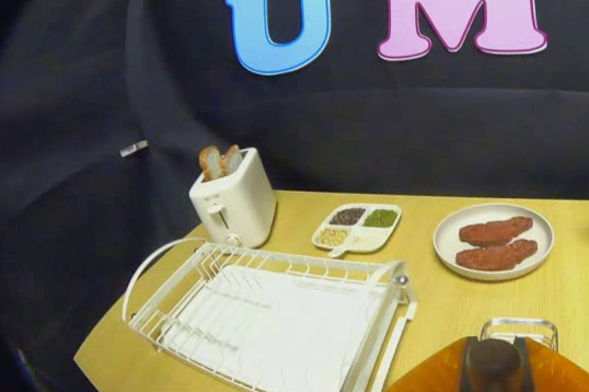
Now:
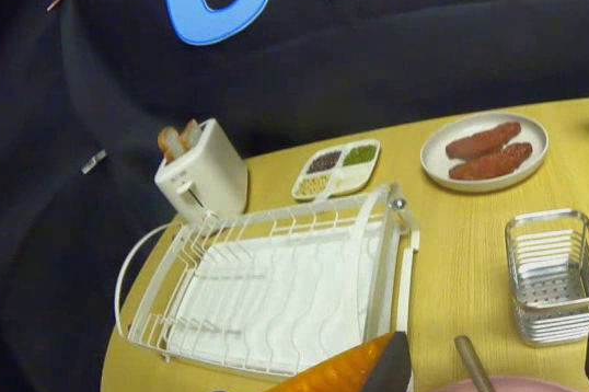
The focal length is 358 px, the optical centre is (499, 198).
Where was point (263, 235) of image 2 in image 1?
[277, 272]
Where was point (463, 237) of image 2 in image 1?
[454, 318]
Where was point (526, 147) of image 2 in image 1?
[531, 245]
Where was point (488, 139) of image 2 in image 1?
[499, 230]
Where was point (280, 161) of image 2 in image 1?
[308, 203]
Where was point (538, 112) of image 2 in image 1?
[552, 209]
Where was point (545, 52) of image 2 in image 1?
[575, 145]
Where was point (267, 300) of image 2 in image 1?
[267, 332]
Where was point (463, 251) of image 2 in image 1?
[450, 330]
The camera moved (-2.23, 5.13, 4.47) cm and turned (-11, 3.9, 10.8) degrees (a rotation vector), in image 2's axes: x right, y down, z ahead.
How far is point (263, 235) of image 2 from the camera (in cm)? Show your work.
In image 1: (277, 272)
Lens distortion: too large to triangulate
Depth by eye ≈ 46.7 cm
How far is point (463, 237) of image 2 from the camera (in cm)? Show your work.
In image 1: (454, 318)
Lens distortion: too large to triangulate
Depth by eye ≈ 43.1 cm
